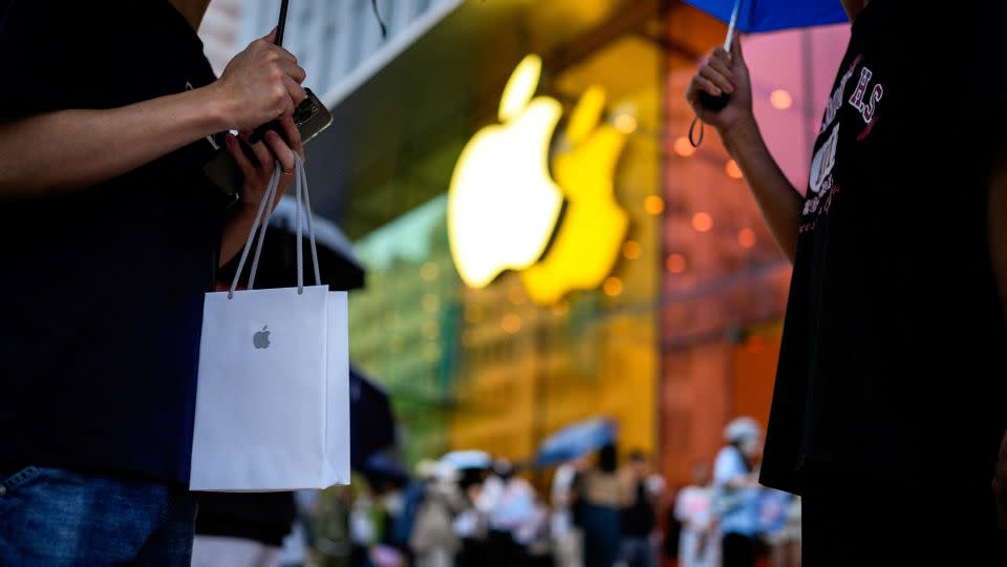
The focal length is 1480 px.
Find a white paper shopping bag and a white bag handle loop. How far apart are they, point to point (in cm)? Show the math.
White paper shopping bag: at (272, 380), depth ≈ 135.6 cm
White bag handle loop: at (265, 223), depth ≈ 147.0 cm
Gap in the image plane ≈ 15.1 cm
Depth gap = 147.0 − 135.6 = 11.4 cm
Total distance = √(gap in the image plane² + depth gap²) = √(15.1² + 11.4²) = 18.9 cm
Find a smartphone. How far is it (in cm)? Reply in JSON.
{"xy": [305, 126], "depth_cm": 153.0}
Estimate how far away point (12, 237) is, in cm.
133.0
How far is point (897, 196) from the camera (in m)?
1.343
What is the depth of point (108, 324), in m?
1.333
